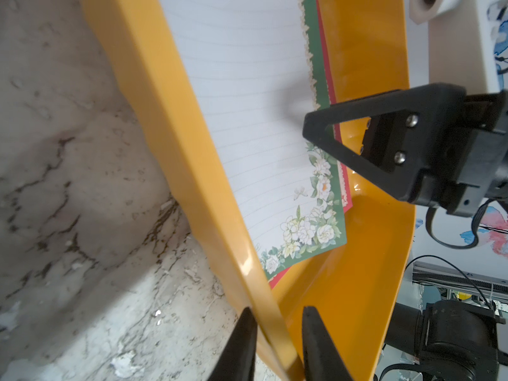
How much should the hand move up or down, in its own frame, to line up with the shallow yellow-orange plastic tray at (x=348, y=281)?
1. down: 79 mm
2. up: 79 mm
1.
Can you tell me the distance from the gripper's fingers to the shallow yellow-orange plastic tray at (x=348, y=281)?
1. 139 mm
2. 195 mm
1.
